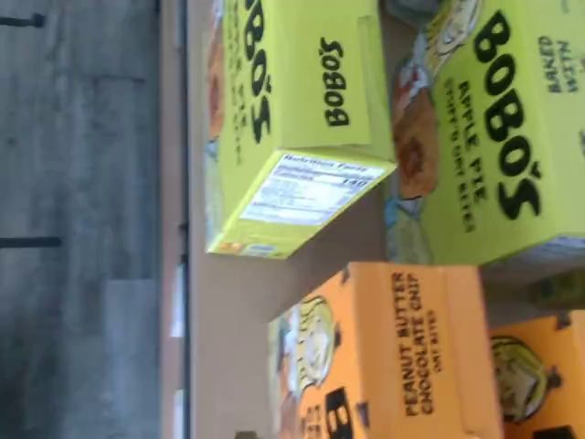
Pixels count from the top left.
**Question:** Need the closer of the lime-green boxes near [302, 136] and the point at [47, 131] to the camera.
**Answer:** It looks like the lime-green boxes near [302, 136] is nearer.

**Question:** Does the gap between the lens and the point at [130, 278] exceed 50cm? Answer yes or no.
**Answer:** yes

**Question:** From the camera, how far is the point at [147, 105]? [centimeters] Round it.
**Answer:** 112cm.

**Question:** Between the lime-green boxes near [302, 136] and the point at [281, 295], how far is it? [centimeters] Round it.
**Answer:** About 15cm, straight-line.

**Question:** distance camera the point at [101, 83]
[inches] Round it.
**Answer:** Its depth is about 44in.

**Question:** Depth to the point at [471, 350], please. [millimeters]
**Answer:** 188mm.

